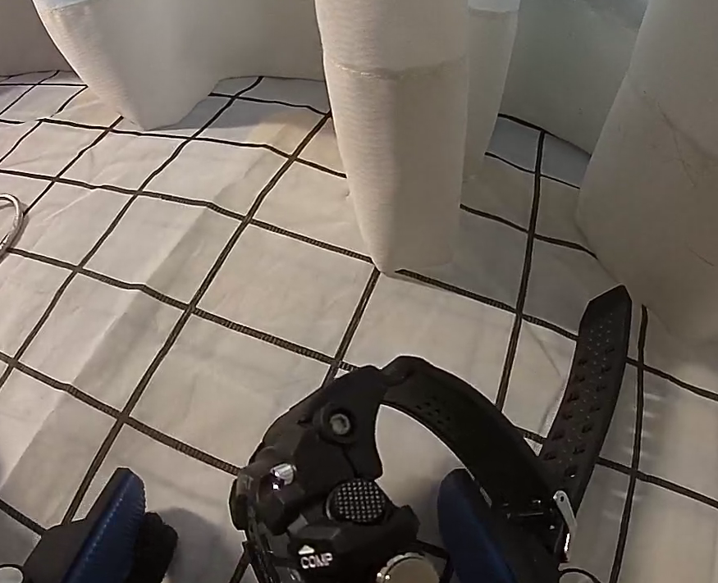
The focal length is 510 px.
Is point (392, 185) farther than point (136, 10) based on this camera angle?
No

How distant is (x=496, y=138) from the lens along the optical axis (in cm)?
21.4

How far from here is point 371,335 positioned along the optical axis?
145mm

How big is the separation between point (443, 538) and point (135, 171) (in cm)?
17.0

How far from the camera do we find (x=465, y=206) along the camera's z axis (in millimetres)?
183

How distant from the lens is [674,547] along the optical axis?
0.111m

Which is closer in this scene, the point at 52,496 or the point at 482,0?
the point at 52,496

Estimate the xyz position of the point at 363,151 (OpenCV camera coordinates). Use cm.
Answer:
(0.2, -3.7, 13.0)

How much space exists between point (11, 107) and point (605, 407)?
31.4cm

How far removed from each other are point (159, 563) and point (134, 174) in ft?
0.479

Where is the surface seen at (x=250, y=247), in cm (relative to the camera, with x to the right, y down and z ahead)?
(-3.5, -1.5, 16.2)

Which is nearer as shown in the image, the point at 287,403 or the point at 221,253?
the point at 287,403

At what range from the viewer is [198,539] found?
106mm

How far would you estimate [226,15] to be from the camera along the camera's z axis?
21.2cm

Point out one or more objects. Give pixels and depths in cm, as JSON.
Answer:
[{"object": "black watch", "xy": [352, 567], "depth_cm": 6.1}]

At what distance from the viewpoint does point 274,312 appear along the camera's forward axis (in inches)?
5.81

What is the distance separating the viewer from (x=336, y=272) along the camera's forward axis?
0.520 ft

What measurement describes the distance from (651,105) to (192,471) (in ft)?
0.535
